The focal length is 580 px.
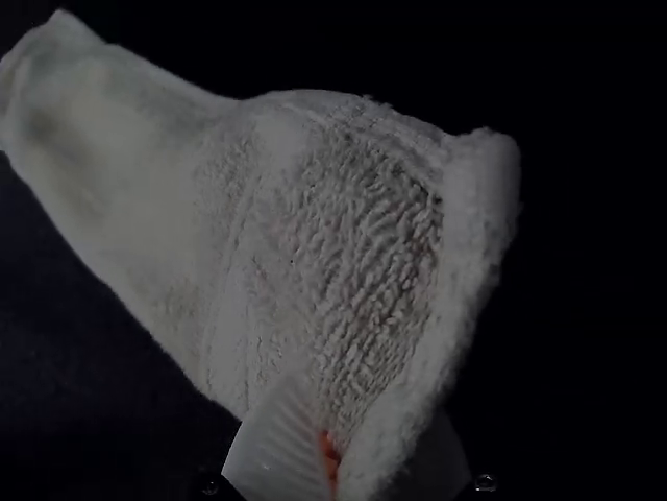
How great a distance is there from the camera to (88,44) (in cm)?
29.9

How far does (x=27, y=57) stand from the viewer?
0.968 ft

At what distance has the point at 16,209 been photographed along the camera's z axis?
0.357m

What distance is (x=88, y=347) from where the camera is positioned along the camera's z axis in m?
0.293
